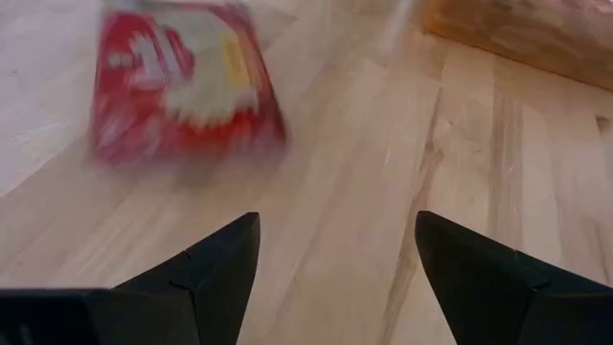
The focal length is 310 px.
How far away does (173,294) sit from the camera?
0.06 meters

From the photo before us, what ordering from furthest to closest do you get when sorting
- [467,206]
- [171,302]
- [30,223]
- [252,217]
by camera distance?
[467,206] > [30,223] > [252,217] > [171,302]

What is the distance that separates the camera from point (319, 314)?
14.4cm

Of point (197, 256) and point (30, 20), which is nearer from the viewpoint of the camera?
point (197, 256)

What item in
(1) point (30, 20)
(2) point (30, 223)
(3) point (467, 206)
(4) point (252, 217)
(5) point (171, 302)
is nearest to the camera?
(5) point (171, 302)

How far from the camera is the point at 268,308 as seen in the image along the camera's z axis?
14.2 cm

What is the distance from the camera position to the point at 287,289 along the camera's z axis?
0.15 m

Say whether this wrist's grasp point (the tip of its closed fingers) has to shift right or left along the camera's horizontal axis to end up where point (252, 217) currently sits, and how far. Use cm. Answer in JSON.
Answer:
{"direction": "left", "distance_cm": 2.9}

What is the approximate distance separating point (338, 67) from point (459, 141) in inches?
4.35

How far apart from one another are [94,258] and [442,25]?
33.7cm

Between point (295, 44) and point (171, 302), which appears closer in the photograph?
point (171, 302)

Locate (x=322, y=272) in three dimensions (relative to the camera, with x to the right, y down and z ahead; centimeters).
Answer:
(0.7, 4.8, 15.5)

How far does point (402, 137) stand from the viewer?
0.22 m

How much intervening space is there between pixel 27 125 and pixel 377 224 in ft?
0.68

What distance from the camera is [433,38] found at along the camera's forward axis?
30.8cm

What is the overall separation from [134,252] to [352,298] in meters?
0.11

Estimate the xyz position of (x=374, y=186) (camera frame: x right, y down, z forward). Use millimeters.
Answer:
(40, 6, 191)

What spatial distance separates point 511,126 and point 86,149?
0.30 metres

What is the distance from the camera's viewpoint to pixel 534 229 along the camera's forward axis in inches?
7.61

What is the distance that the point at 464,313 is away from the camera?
3.06 inches

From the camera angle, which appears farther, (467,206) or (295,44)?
(295,44)

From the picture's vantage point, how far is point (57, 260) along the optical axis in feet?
0.45

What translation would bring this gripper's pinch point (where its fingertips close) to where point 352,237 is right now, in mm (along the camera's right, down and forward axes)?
(14, 14, 60)

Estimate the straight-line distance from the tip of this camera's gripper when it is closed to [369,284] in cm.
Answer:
6.2

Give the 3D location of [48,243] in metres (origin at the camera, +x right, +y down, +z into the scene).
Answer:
(-0.120, 0.031, 0.141)

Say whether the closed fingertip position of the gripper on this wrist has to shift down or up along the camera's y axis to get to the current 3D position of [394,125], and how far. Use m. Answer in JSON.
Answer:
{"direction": "up", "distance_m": 0.056}

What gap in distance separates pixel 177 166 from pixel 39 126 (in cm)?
8.2
